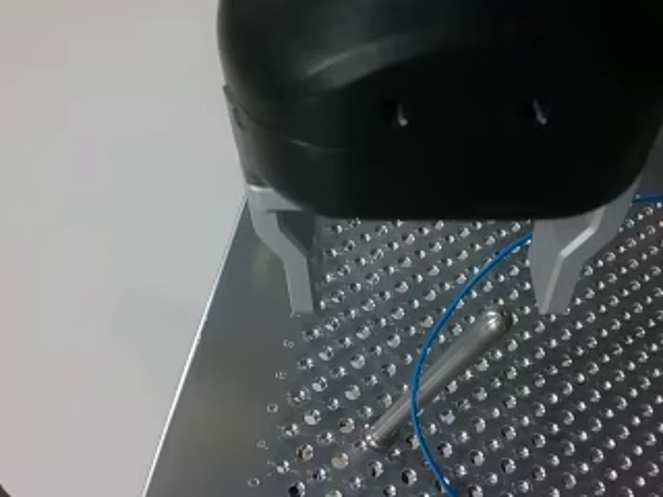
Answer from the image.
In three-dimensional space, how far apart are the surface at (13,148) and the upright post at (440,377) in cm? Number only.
30.0
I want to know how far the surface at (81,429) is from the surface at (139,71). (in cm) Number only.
25.4
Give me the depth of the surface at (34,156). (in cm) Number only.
40.5
